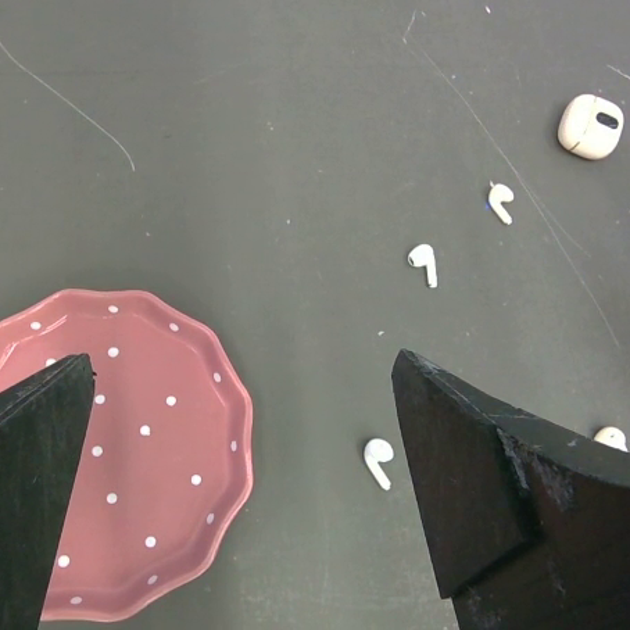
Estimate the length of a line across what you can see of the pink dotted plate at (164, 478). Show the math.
True span ≈ 19.3 cm
Opposite edges: (37, 304), (185, 581)
Span in the image = √((185 − 37)² + (581 − 304)²) = 314 px
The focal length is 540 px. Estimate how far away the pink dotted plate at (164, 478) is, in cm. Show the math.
Depth = focal length × true span ÷ span in the image = 540 × 19.3 ÷ 314 = 33.2 cm
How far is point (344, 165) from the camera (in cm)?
42.9
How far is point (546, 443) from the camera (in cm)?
8.5
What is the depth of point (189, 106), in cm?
44.0
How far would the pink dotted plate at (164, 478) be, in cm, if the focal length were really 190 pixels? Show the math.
Depth = focal length × true span ÷ span in the image = 190 × 19.3 ÷ 314 = 11.7 cm
